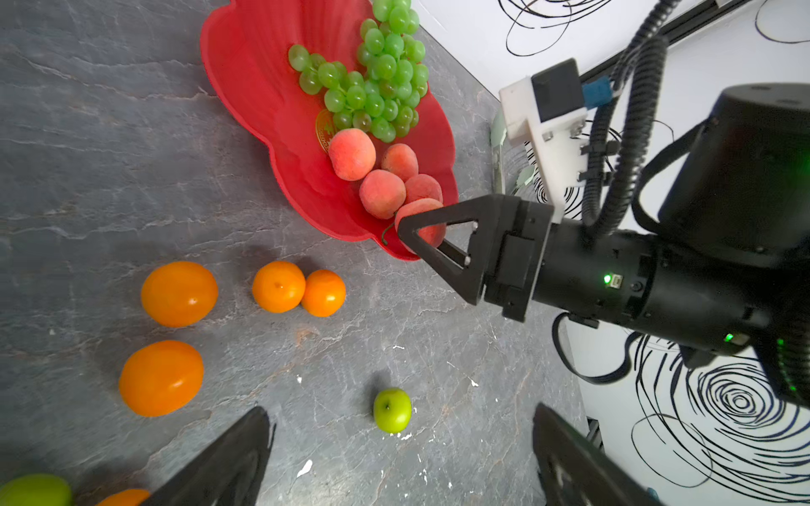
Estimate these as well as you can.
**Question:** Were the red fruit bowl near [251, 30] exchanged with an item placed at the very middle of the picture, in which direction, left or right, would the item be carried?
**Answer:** Left.

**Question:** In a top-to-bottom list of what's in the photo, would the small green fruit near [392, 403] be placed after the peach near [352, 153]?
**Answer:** Yes.

